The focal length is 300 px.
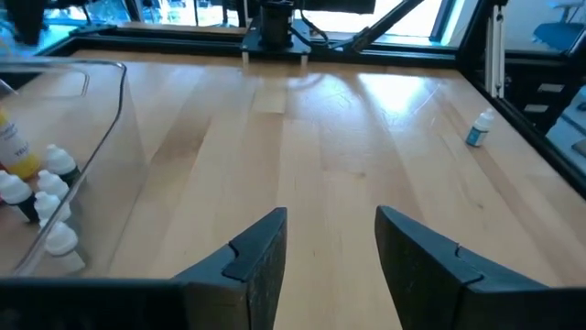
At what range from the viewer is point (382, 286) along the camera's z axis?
0.753 ft

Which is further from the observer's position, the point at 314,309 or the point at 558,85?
the point at 558,85

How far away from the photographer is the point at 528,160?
35.7 centimetres

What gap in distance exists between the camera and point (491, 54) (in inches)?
19.14

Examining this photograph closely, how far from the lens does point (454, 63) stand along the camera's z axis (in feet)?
1.818

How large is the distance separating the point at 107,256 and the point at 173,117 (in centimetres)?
20.3

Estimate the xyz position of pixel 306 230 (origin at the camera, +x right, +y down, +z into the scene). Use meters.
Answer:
(0.009, 0.055, 0.265)

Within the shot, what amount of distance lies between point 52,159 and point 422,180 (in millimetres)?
352

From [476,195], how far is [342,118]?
0.186 metres

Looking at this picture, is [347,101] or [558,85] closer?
[347,101]

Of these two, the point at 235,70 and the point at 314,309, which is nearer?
the point at 314,309

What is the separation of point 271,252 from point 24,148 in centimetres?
32.0

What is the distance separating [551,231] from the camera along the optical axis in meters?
0.276

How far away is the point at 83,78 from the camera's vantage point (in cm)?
27.0

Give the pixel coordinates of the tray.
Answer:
(110, 119)

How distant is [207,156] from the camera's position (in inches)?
13.17

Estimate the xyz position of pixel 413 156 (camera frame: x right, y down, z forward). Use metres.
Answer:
(0.140, -0.014, 0.352)

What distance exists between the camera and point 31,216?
25.5 centimetres
